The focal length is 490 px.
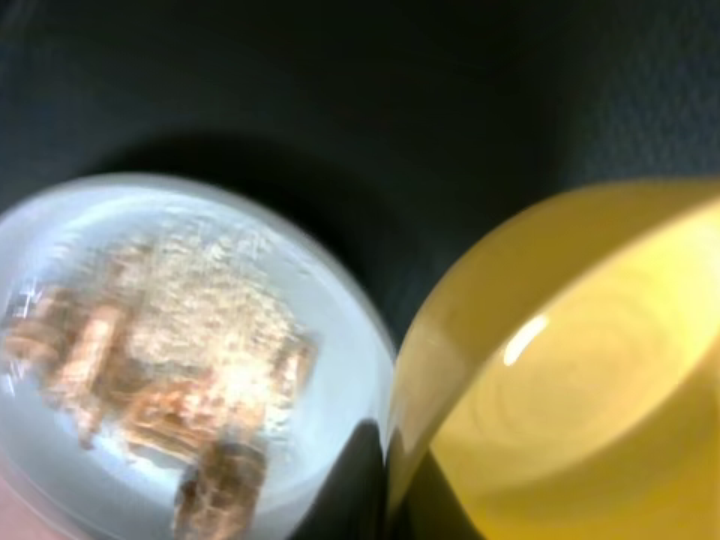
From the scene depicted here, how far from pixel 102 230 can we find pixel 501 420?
0.158 m

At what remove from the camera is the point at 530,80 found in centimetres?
15.7

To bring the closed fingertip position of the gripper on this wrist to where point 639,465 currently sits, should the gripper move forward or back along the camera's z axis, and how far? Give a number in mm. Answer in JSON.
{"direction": "forward", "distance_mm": 45}

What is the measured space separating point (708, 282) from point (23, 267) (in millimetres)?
239

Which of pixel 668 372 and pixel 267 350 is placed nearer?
pixel 668 372

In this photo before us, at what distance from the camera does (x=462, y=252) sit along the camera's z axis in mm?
181

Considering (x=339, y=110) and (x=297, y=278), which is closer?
(x=339, y=110)

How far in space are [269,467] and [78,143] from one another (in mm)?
157

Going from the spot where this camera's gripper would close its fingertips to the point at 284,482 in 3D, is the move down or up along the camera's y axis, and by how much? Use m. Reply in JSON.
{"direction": "down", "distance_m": 0.065}

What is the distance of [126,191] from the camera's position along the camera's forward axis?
0.176m

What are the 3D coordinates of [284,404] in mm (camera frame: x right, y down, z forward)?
(-32, 58, 211)

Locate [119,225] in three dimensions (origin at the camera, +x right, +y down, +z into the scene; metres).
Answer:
(-0.089, -0.016, 0.185)

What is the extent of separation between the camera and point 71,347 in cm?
20.7

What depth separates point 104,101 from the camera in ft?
0.583

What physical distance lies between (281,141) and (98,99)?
0.067m

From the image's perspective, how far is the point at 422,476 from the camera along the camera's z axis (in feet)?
0.230

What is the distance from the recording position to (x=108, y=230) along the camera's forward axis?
187 millimetres

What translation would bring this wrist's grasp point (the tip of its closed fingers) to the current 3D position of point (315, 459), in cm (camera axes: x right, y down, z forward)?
(-2.5, 5.2, 12.8)

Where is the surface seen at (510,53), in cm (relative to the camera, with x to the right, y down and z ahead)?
(4.9, -7.0, 15.5)

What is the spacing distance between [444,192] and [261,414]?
12.3 centimetres

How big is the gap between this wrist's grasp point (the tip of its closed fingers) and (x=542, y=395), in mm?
74

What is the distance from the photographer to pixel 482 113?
162mm

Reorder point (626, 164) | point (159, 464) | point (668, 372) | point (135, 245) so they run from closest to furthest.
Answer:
point (668, 372)
point (626, 164)
point (135, 245)
point (159, 464)

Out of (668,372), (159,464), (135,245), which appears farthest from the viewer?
(159,464)

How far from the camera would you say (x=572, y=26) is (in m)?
0.149

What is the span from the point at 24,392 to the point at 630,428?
9.50 inches
